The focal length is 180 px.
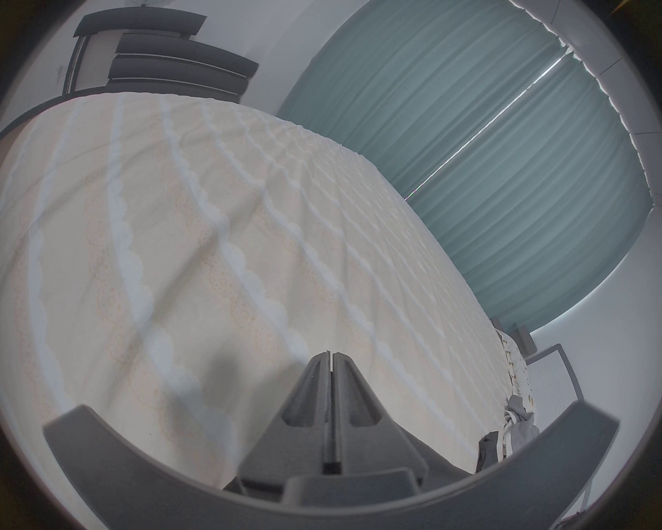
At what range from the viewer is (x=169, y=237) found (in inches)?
4.12

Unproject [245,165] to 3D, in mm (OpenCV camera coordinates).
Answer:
(-118, -139, 219)

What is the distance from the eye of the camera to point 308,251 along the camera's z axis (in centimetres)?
19.5

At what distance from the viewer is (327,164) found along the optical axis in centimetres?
44.0

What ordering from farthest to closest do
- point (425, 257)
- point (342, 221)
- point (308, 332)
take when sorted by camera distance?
point (425, 257) > point (342, 221) > point (308, 332)

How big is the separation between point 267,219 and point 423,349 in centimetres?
27.7

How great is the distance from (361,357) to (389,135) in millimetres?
1578

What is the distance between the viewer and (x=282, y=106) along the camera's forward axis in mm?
1523

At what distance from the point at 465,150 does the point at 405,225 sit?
1058 millimetres

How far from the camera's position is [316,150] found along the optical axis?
453 mm

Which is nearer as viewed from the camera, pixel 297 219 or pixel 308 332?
pixel 308 332

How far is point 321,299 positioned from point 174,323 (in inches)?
4.77

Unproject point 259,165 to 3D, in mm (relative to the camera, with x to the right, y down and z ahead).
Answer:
(-106, -149, 239)

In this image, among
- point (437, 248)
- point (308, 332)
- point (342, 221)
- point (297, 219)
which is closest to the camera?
point (308, 332)

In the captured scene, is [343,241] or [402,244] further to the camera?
[402,244]

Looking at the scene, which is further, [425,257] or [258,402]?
[425,257]

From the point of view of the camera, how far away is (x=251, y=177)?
209 millimetres

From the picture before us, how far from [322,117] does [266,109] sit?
26.80 inches

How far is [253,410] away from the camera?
0.086 meters

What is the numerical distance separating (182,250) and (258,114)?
0.434 m

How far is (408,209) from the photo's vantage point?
892 millimetres

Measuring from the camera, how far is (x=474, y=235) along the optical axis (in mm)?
1124

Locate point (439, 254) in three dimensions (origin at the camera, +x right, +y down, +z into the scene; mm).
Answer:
(508, -51, 759)
